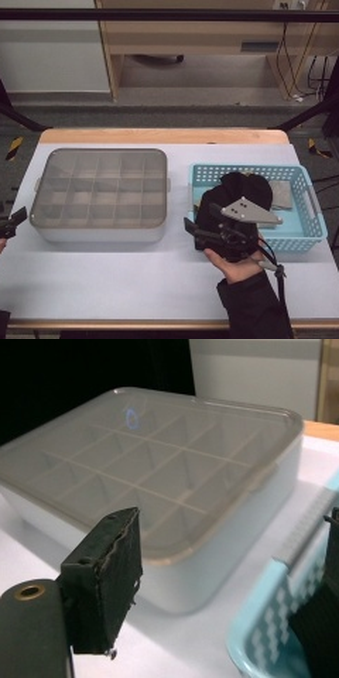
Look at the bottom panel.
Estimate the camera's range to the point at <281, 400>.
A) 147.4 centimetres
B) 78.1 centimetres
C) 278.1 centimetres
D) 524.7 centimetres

A

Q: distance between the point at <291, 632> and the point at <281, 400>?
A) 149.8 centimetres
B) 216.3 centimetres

A

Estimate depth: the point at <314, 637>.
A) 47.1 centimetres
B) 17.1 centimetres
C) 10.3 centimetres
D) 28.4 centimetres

B

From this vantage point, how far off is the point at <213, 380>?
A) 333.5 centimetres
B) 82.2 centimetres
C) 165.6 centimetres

C

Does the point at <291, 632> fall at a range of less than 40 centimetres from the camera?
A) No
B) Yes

B

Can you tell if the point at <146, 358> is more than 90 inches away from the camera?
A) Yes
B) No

B

